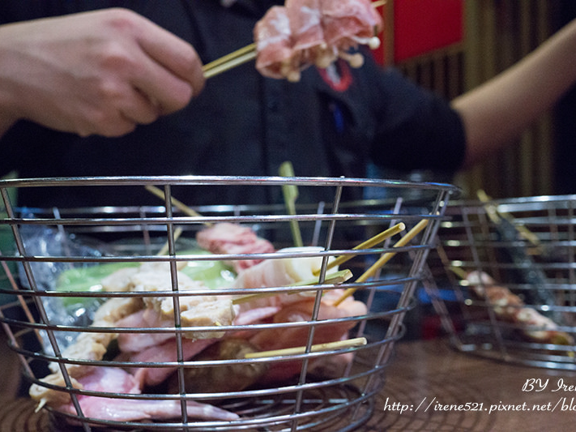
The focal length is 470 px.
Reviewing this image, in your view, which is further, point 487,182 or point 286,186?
point 487,182

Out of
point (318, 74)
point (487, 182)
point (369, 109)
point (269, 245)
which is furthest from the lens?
point (487, 182)

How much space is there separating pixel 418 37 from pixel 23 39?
254 cm

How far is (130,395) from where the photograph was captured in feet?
0.83

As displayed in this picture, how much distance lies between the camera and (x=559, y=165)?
187cm

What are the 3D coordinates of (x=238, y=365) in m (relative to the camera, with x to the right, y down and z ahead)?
(-0.04, 0.11, 0.33)

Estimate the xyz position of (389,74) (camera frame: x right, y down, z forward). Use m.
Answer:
(0.27, -0.37, 1.23)

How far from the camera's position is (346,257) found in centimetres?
31

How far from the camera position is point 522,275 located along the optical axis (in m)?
0.63

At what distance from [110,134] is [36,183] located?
349 mm

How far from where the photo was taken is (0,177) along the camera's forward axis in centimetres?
78

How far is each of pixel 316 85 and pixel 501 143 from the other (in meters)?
0.61

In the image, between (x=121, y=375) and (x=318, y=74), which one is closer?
(x=121, y=375)

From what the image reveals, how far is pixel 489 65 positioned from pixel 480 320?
6.53 feet

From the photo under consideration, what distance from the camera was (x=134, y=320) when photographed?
34 cm

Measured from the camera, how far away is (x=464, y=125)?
1235 millimetres

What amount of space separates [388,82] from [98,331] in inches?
42.6

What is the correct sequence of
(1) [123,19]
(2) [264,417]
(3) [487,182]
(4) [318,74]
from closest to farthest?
(2) [264,417] → (1) [123,19] → (4) [318,74] → (3) [487,182]

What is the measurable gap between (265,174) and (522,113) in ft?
2.42

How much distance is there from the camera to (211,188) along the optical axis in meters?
0.80

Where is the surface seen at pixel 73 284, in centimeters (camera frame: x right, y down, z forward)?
(-20, 7, 44)

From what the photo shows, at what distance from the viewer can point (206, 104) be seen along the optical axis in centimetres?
81
